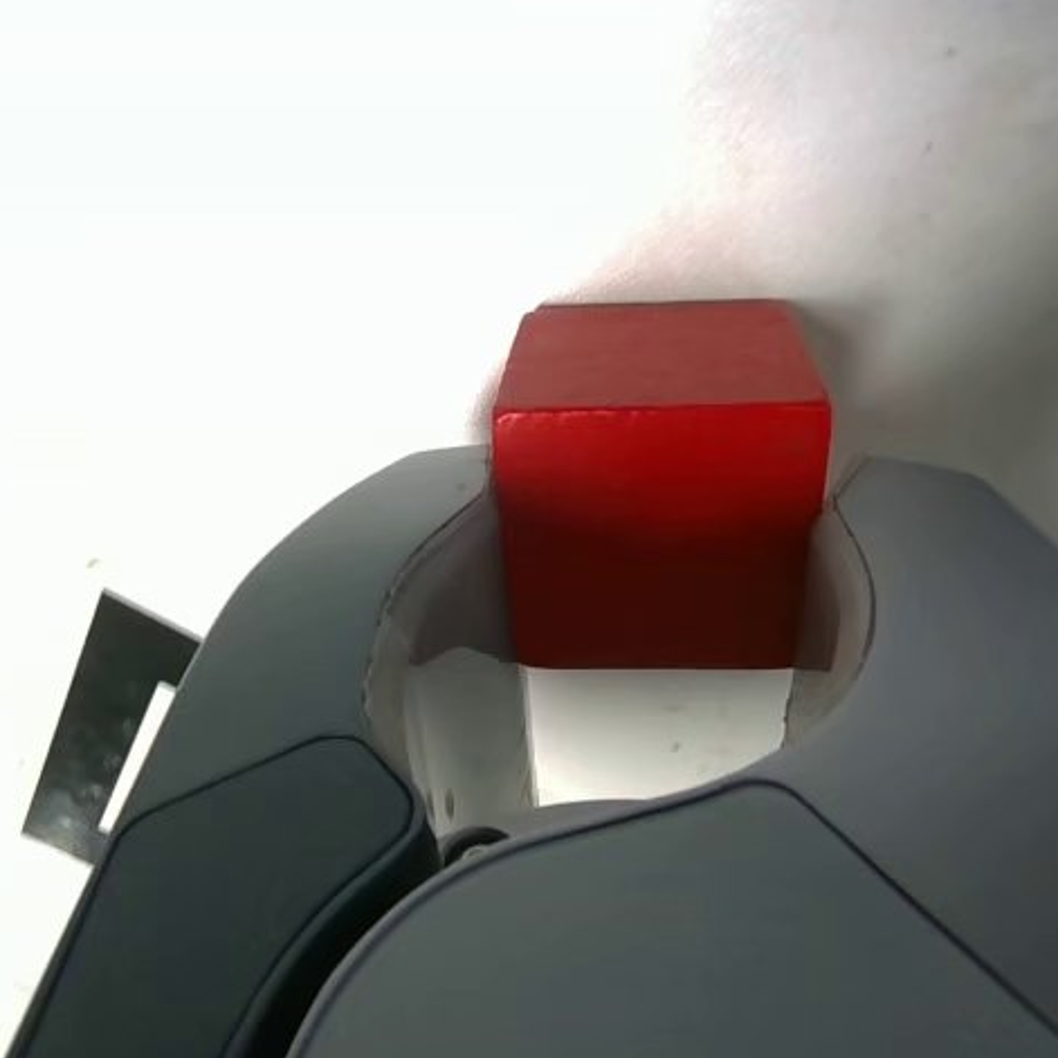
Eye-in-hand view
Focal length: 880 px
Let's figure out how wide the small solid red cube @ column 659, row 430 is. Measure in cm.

approx. 4 cm

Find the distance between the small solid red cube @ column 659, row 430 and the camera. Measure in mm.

approx. 101 mm

